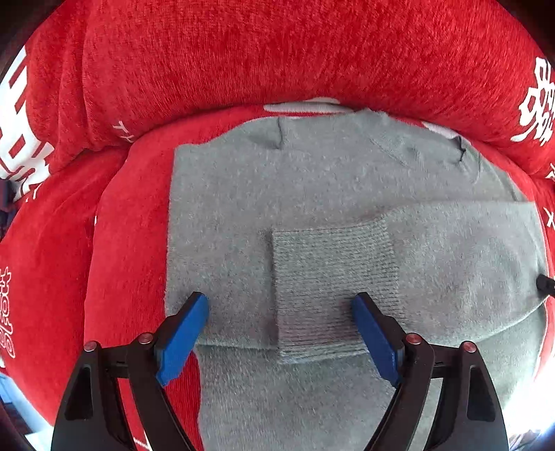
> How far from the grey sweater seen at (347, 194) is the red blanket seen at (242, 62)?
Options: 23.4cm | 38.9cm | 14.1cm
14.1cm
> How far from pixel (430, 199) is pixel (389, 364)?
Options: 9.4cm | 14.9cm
14.9cm
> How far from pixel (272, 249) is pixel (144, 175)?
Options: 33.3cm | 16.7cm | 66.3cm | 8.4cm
16.7cm
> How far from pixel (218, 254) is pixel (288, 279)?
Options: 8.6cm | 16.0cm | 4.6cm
4.6cm
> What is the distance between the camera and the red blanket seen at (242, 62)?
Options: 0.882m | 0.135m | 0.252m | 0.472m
0.135m
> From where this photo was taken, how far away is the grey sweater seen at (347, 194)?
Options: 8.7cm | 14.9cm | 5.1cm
14.9cm
